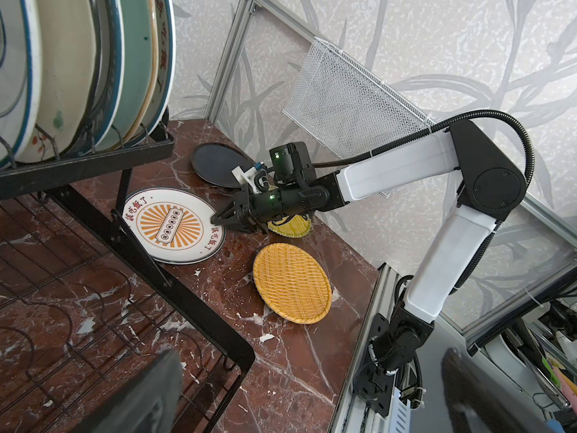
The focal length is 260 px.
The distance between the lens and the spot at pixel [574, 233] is 52.8cm.
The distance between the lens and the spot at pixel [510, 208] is 30.8cm.
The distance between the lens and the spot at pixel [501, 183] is 30.5cm.
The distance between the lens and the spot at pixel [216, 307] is 44.7cm.
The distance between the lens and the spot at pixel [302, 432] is 37.5cm.
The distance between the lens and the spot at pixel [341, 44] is 66.5cm.
